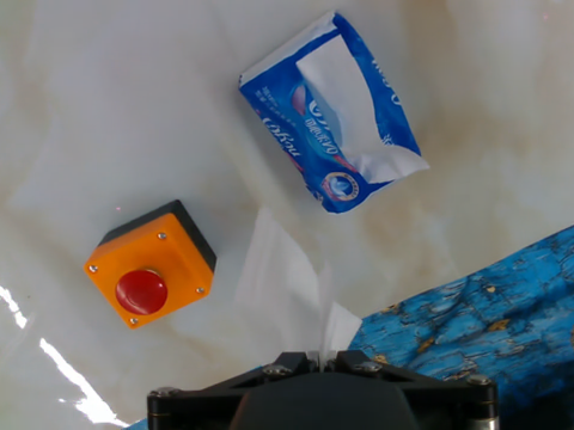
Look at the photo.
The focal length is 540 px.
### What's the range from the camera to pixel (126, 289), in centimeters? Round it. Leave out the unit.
44

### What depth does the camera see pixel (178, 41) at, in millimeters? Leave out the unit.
443

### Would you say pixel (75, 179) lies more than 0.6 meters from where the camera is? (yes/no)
No

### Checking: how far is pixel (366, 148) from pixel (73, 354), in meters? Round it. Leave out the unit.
0.38

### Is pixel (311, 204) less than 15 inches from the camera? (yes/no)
No

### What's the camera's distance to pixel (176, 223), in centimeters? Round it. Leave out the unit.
47

